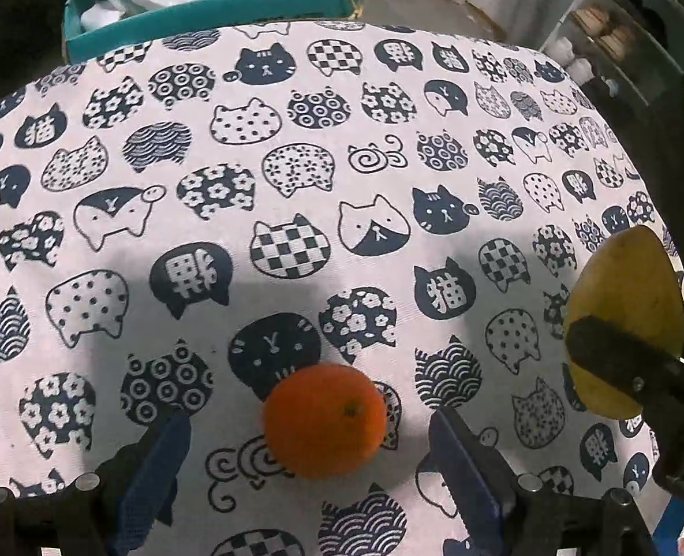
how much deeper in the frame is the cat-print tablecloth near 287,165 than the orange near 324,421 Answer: ~0.082 m
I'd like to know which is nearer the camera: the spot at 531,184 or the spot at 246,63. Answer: the spot at 246,63
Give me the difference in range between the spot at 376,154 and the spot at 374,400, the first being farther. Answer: ~0.092 m
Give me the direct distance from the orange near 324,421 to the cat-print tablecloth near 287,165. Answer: ~0.140 m
